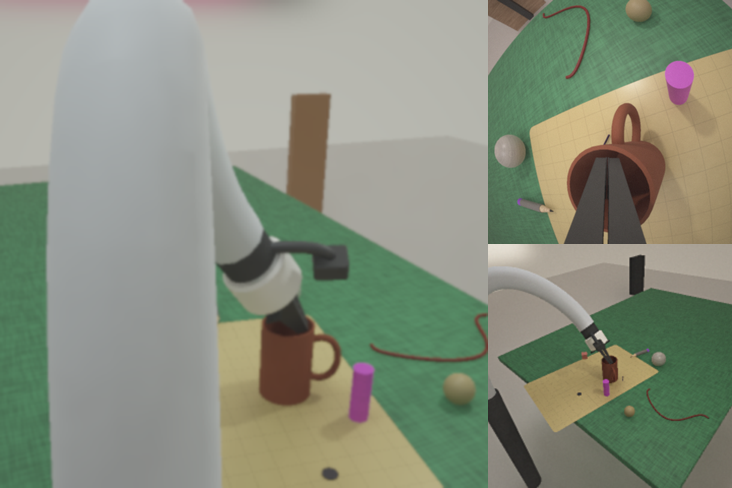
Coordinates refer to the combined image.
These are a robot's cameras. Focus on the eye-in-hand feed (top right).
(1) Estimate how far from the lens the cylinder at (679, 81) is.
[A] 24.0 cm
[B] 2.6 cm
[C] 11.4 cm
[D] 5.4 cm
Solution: [C] 11.4 cm
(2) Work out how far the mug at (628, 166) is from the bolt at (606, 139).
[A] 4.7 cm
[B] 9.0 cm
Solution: [A] 4.7 cm
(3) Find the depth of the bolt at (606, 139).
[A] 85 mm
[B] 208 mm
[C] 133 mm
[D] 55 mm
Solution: [B] 208 mm
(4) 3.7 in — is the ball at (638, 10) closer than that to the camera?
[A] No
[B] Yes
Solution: [A] No
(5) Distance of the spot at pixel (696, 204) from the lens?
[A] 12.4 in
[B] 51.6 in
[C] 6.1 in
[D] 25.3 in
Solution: [C] 6.1 in
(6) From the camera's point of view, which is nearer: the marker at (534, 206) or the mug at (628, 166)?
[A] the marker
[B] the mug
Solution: [B] the mug
